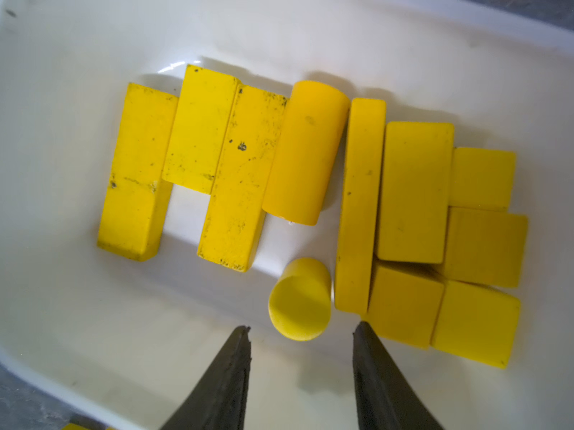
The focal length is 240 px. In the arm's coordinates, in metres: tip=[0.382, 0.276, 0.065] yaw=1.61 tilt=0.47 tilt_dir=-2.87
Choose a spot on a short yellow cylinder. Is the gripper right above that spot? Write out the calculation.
Short yellow cylinder: pixel (300, 301)
Spot straight below the gripper: (304, 324)
Offset right in the picture ~ -0.003 m
Offset up in the picture ~ 0.009 m
Picture right, in the arm's axes = (cos(yaw), sin(yaw)) = (cos(1.61), sin(1.61)) = (-0.039, 0.999)
Picture up, in the arm's axes = (-sin(yaw), cos(yaw)) = (-0.999, -0.039)
Move = offset right * picture right + offset up * picture up = -0.003 * (-0.039, 0.999) + 0.009 * (-0.999, -0.039) = (-0.009, -0.003) m
Target = tip + move = (0.382, 0.276) + (-0.009, -0.003) = (0.373, 0.273) m
Length of the move = sqrt((-0.009)**2 + (-0.003)**2) = 0.009 m
Lined up (within 0.02 m)? 0.009 < 0.02, so yes
